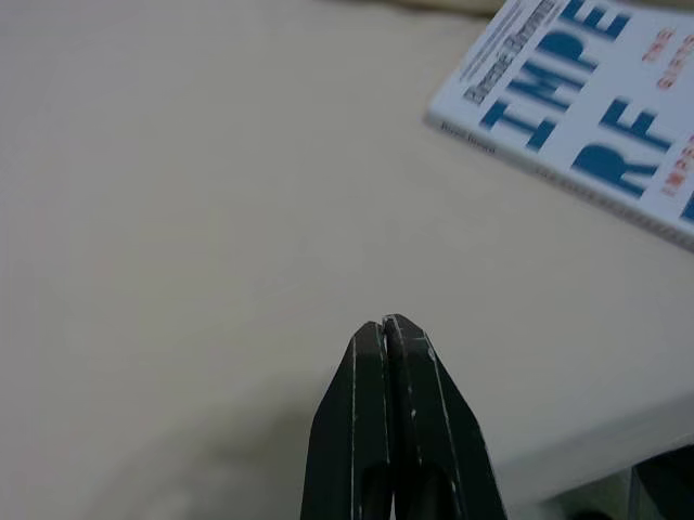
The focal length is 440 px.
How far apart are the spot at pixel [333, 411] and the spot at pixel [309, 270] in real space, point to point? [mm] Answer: 161 millimetres.
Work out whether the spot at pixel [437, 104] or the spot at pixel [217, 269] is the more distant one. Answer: The spot at pixel [437, 104].
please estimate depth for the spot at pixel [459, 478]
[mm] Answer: 62 millimetres.
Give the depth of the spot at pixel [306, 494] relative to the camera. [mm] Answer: 67 millimetres.
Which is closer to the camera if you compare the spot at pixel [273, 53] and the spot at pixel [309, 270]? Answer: The spot at pixel [309, 270].
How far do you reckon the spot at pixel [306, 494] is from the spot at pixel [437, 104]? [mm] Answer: 268 millimetres.
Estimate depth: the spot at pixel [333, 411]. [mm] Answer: 77 millimetres.
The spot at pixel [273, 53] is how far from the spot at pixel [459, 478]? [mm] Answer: 332 millimetres.
